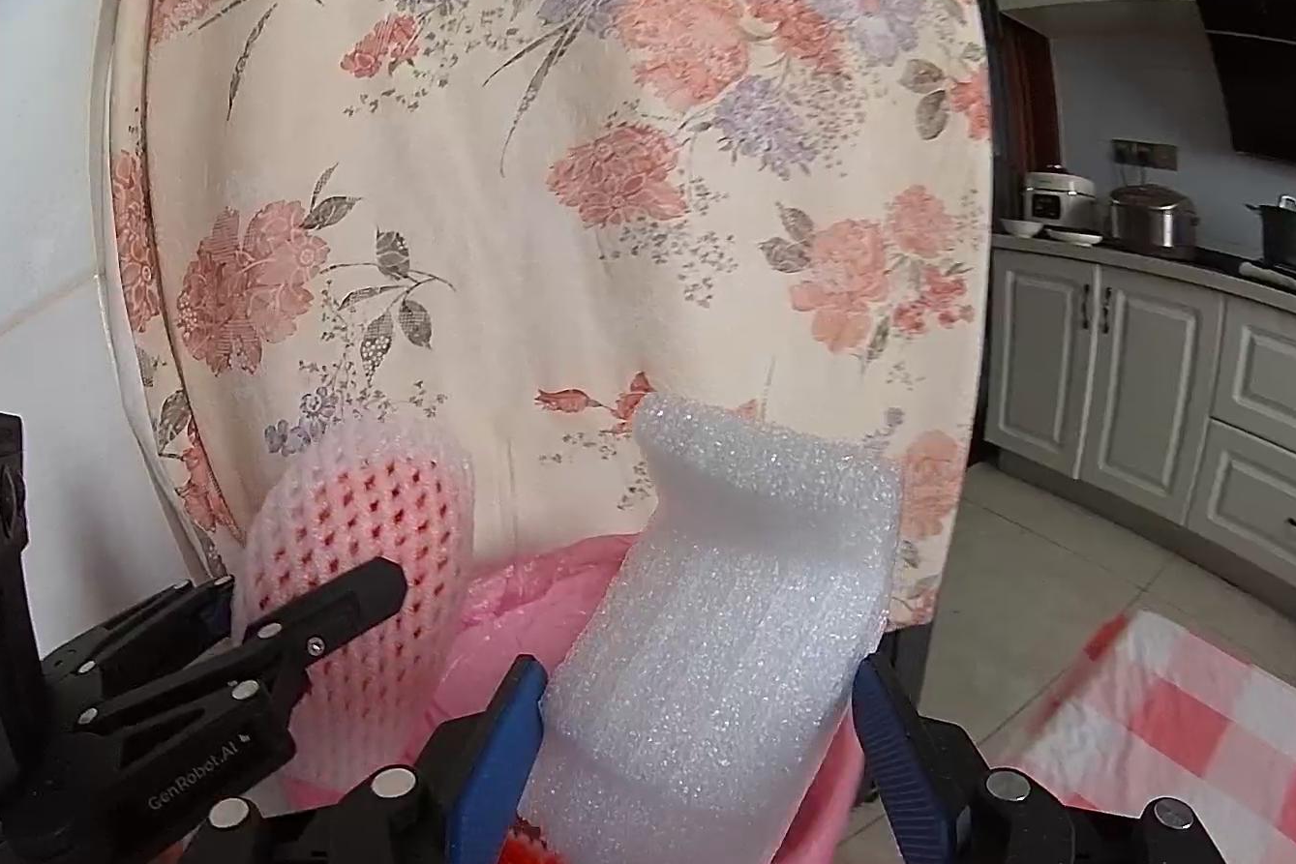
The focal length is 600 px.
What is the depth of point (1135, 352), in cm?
122.8
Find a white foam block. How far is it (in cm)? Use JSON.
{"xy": [696, 703], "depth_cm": 10.2}
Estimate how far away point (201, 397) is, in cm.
25.6
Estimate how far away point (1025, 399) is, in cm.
162.8
